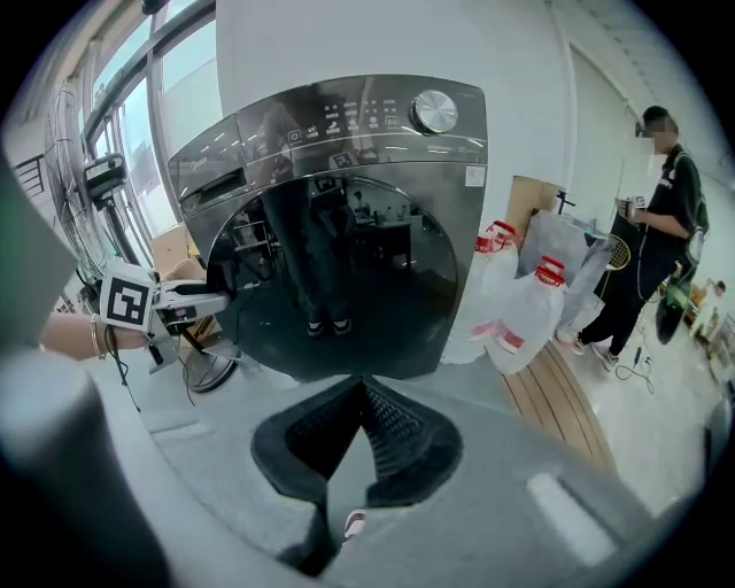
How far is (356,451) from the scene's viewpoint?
1.532ft

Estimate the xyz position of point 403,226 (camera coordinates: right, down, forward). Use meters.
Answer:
(0.063, -0.103, 0.267)

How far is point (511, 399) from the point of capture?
0.561 metres

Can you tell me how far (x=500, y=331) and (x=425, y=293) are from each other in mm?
562

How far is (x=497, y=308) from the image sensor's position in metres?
0.478

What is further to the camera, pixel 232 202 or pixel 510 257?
pixel 510 257

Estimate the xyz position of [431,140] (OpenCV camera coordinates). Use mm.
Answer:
(96, -216, 195)

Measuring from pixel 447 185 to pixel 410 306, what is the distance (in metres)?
0.232

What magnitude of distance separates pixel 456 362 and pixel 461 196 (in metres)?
0.639

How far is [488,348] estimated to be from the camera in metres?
0.676

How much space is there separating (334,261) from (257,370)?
787 millimetres

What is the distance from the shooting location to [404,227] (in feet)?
0.877

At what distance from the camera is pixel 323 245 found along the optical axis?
0.910 feet

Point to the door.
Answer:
(346,277)

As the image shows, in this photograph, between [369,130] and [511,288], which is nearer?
[369,130]

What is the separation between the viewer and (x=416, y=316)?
0.368 m

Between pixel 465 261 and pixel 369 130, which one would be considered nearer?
pixel 369 130

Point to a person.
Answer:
(649, 231)

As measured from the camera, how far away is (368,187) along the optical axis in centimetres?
23.3
